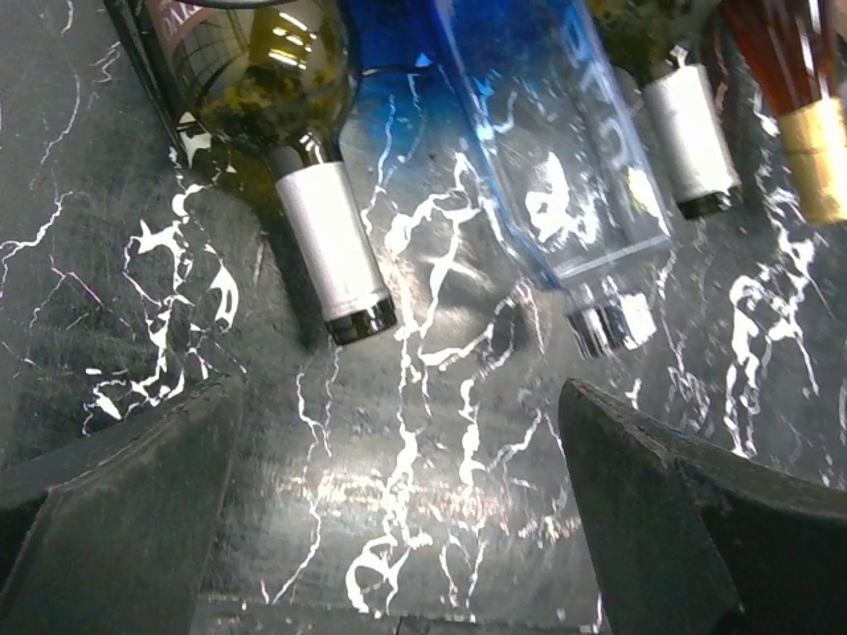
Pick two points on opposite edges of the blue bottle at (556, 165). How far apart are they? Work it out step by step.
Actual span ~ 6.0 cm
Endpoints: (490, 188), (638, 137)
Span in pixels = sqrt((638 - 490)**2 + (188 - 137)**2) = 157 px
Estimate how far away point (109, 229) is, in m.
0.251
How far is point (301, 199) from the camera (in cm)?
21.7
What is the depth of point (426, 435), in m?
0.288
